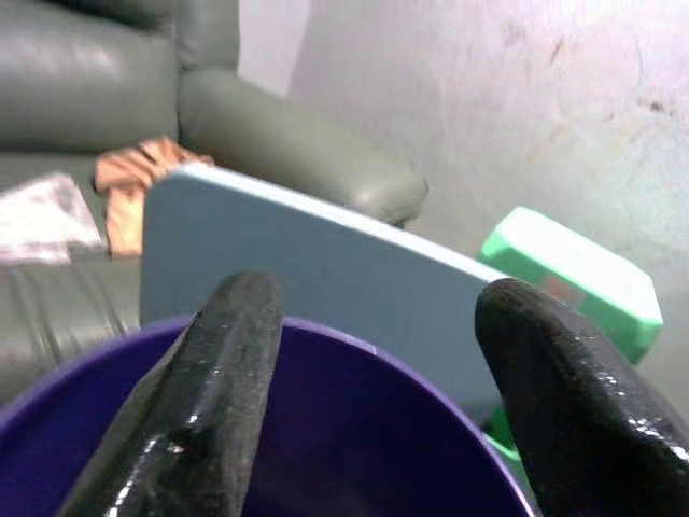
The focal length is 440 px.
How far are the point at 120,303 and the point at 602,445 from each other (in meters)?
0.509

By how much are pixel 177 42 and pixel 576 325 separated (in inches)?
39.50

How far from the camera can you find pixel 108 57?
30.78 inches

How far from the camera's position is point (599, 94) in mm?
838

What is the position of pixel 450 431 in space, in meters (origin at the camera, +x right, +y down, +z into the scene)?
(0.067, 0.116, 0.288)

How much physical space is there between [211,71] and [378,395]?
33.27 inches

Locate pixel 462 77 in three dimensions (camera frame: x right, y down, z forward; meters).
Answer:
(0.266, -0.426, 1.016)

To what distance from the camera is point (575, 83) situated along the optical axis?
0.862 meters

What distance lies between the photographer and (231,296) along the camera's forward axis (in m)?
0.081

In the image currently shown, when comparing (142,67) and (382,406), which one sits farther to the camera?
(142,67)

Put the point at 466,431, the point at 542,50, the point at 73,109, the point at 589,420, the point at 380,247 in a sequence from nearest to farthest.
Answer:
the point at 589,420 → the point at 466,431 → the point at 380,247 → the point at 73,109 → the point at 542,50

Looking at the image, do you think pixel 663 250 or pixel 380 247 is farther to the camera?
pixel 663 250

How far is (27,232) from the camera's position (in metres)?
0.530

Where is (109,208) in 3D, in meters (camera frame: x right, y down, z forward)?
(-0.350, -0.072, 0.625)

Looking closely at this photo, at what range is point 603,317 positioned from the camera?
59.0 centimetres

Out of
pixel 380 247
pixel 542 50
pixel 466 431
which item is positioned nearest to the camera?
pixel 466 431

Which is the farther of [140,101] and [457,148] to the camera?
[457,148]

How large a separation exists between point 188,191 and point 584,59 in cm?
85.0

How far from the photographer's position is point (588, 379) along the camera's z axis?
63 millimetres

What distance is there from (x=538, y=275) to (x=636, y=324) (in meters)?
0.137

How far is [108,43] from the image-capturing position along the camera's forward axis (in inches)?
30.92

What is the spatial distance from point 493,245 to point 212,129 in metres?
0.567

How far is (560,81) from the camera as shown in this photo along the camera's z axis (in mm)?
879
